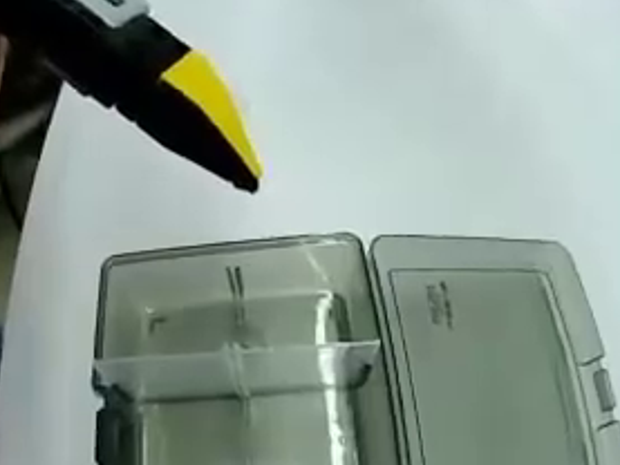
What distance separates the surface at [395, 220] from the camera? 27.6 cm
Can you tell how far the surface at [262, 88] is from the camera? 34.7 cm
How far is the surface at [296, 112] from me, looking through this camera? 33.0 cm
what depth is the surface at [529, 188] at 30.2 cm
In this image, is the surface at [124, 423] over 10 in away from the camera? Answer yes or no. no
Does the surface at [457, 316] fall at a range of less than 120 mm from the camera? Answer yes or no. no
